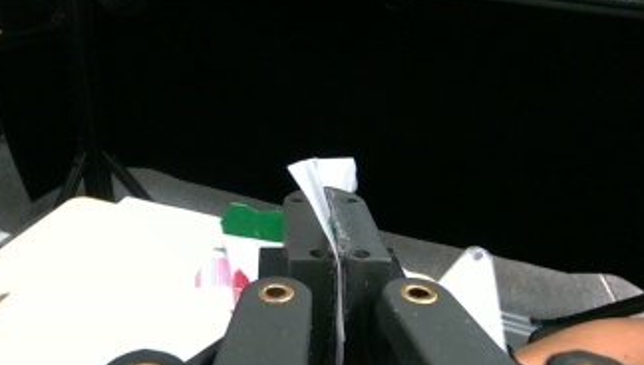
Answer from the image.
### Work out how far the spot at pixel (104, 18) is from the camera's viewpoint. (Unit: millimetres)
It's about 1413 millimetres away.

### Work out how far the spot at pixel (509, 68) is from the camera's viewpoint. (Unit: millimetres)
It's about 1216 millimetres away.

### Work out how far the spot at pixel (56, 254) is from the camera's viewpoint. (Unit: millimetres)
It's about 564 millimetres away.

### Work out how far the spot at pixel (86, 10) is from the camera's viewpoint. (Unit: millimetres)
It's about 1367 millimetres away.

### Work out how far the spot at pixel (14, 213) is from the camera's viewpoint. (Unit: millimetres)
It's about 1699 millimetres away.

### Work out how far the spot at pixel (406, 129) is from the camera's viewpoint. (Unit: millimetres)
It's about 1365 millimetres away.

